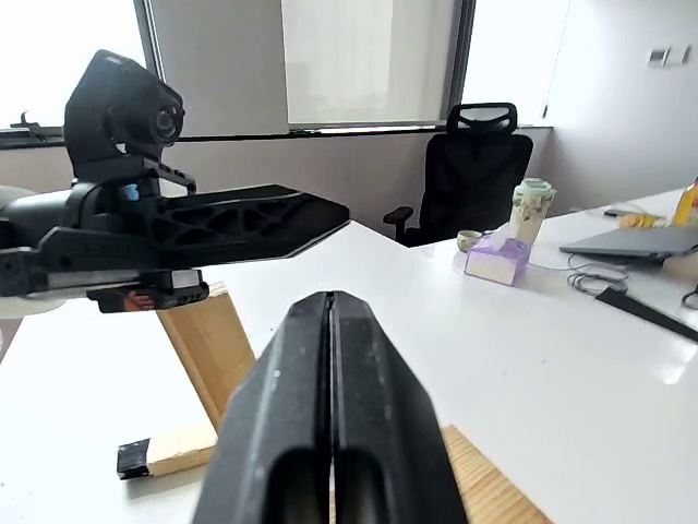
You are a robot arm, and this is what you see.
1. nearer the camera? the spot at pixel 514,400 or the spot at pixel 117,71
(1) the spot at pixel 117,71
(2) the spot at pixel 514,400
1
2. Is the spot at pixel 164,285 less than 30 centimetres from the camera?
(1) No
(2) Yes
2
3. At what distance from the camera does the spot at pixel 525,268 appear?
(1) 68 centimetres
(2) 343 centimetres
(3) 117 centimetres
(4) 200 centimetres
1
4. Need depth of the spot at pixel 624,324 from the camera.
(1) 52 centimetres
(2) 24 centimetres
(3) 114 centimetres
1
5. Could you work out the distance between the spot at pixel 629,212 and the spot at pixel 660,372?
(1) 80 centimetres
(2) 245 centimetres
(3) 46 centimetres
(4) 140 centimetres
1
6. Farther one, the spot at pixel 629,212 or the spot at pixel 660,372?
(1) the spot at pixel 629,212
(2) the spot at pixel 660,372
1
